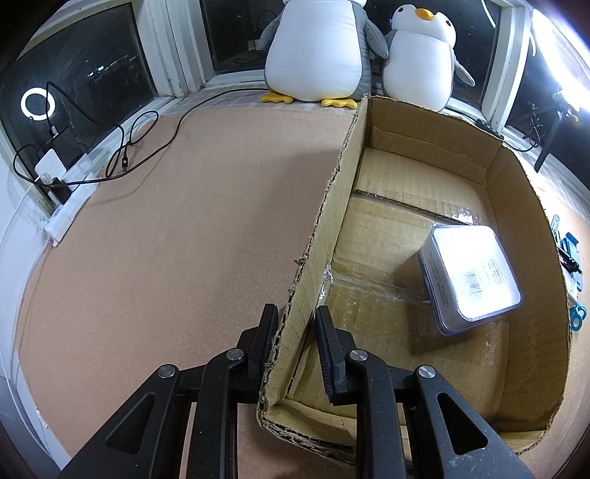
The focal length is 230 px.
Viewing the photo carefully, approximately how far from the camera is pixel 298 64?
0.253 metres

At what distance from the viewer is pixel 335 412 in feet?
0.334

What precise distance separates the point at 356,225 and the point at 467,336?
11.9 centimetres

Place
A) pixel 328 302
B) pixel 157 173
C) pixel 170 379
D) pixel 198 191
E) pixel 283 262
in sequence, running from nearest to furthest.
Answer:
pixel 170 379
pixel 328 302
pixel 283 262
pixel 198 191
pixel 157 173

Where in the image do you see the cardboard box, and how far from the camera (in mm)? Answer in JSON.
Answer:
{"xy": [434, 206], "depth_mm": 174}

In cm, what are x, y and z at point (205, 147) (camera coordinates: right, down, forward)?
(-11.6, -13.3, 25.3)

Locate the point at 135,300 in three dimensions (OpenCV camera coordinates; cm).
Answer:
(-13.3, 4.0, 15.1)

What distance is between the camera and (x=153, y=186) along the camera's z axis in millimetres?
223

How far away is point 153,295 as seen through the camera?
0.153 m

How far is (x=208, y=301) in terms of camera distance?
5.86 inches

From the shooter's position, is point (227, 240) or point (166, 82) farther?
point (166, 82)

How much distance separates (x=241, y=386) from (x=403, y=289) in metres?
0.117

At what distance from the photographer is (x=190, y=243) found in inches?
6.91

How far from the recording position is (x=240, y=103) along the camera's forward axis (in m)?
0.328

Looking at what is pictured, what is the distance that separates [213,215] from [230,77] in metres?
0.450

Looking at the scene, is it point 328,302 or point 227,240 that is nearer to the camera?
point 328,302

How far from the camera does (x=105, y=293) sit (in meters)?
0.155

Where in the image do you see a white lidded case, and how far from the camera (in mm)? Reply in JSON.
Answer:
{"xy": [471, 273], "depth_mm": 111}
